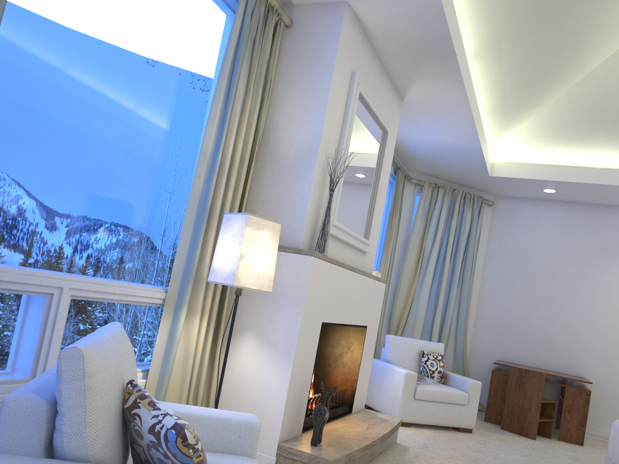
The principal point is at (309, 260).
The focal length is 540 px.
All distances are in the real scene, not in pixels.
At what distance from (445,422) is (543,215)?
2909 millimetres

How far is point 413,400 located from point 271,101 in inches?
107

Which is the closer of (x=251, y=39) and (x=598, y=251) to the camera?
(x=251, y=39)

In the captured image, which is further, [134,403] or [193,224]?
[193,224]

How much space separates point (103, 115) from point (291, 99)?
1149mm

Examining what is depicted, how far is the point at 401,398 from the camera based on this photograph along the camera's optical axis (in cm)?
438

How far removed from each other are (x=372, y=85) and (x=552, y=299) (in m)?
3.78

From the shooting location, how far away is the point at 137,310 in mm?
2313

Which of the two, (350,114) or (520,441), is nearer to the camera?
(350,114)

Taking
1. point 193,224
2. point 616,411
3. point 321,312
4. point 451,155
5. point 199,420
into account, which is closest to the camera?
point 199,420

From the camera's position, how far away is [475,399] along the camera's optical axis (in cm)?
465

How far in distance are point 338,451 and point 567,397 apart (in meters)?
3.39

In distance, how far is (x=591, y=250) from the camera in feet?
19.4

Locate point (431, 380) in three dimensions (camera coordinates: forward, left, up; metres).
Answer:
(4.62, -1.06, -1.04)

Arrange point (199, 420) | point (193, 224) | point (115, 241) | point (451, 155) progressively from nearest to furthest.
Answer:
1. point (199, 420)
2. point (115, 241)
3. point (193, 224)
4. point (451, 155)

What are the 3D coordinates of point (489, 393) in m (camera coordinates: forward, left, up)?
(5.39, -1.82, -1.34)

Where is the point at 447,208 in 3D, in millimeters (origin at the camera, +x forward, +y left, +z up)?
(6017, -1553, 592)

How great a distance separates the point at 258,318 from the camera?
108 inches

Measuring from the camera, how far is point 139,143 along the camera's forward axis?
2.27 metres

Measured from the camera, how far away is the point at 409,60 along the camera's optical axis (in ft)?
11.2

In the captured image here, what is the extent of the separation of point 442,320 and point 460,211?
4.12 feet

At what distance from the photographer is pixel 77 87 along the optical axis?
1.94 meters

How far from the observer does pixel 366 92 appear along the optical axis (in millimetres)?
3263
